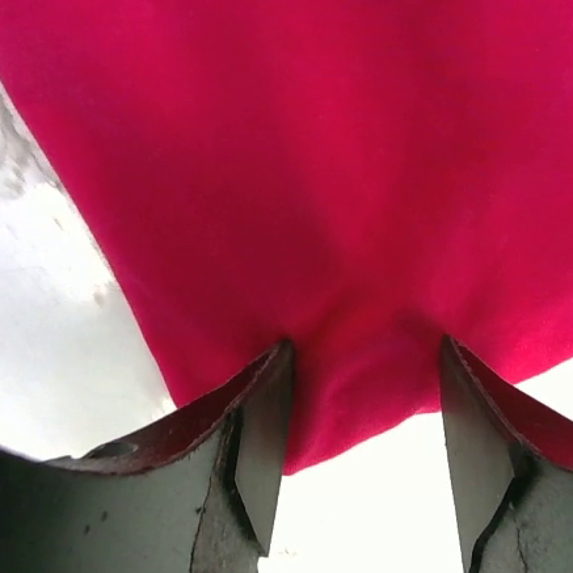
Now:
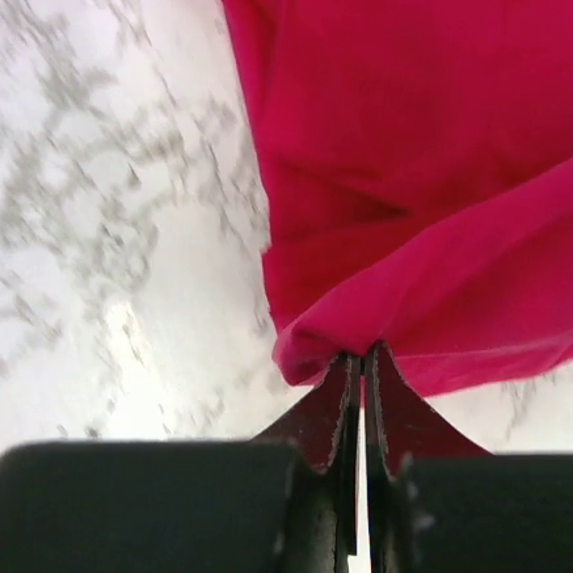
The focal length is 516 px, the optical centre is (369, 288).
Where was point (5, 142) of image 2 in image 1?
out of view
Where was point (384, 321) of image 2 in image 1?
moved
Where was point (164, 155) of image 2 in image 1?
out of view
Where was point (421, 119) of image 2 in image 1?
out of view
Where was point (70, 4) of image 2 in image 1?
out of view
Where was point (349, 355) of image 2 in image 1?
on the gripper
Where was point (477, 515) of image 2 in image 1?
on the gripper
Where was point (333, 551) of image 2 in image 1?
on the gripper
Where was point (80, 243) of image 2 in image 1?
out of view
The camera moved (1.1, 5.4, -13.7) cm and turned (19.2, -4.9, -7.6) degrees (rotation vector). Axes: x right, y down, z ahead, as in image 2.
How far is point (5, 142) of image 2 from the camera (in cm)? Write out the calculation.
Same point in image 1: out of view, so can't triangulate
Estimated depth ≈ 24.4 cm
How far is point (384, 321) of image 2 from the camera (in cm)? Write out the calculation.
Same point in image 1: it moved, so can't triangulate
Estimated depth ≈ 14.3 cm
